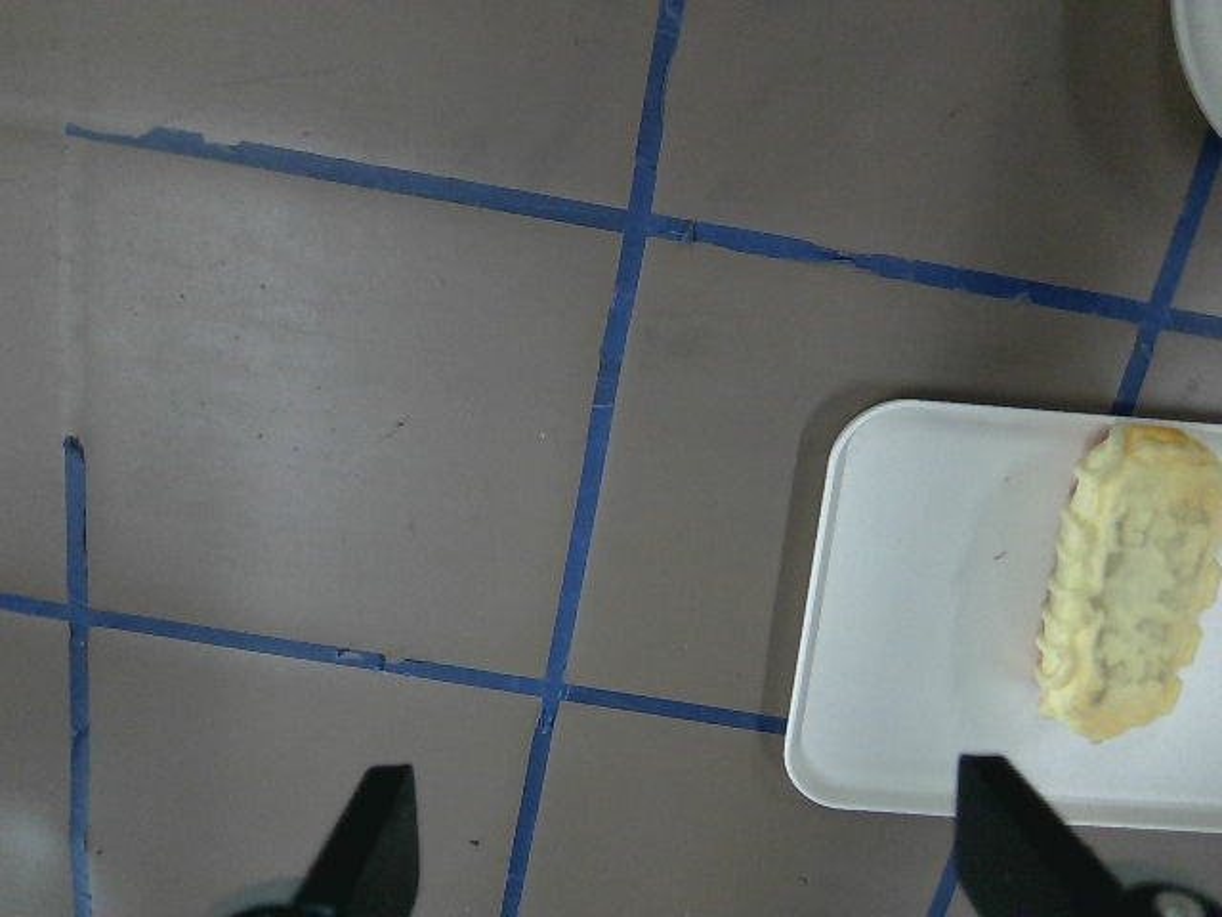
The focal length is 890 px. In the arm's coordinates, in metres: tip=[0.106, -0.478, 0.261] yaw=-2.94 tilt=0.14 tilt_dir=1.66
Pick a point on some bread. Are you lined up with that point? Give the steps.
Bread: pixel (1135, 577)
Where the gripper would land: (648, 442)
Offset right in the image ~ 0.212 m
Offset up in the image ~ -0.057 m
Image right, in the arm's axes = (cos(yaw), sin(yaw)) = (cos(-2.94), sin(-2.94)) = (-0.980, -0.200)
Image up, in the arm's axes = (-sin(yaw), cos(yaw)) = (0.200, -0.980)
Move = offset right * image right + offset up * image up = 0.212 * (-0.980, -0.200) + (-0.057) * (0.200, -0.980) = (-0.219, 0.013) m
Goal = tip + move = (0.106, -0.478) + (-0.219, 0.013) = (-0.113, -0.465) m
Distance to move = sqrt((-0.219)**2 + 0.013**2) = 0.219 m
Lined up (within 0.02 m)? 0.219 >= 0.02, so no
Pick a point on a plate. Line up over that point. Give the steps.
Plate: pixel (944, 495)
Where the gripper would land: (648, 442)
Offset right in the image ~ 0.140 m
Offset up in the image ~ -0.030 m
Image right, in the arm's axes = (cos(yaw), sin(yaw)) = (cos(-2.94), sin(-2.94)) = (-0.980, -0.200)
Image up, in the arm's axes = (-sin(yaw), cos(yaw)) = (0.200, -0.980)
Move = offset right * image right + offset up * image up = 0.140 * (-0.980, -0.200) + (-0.030) * (0.200, -0.980) = (-0.143, 0.001) m
Goal = tip + move = (0.106, -0.478) + (-0.143, 0.001) = (-0.037, -0.477) m
Distance to move = sqrt((-0.143)**2 + 0.001**2) = 0.143 m
Lined up already (within 0.02 m)? 0.143 >= 0.02, so no
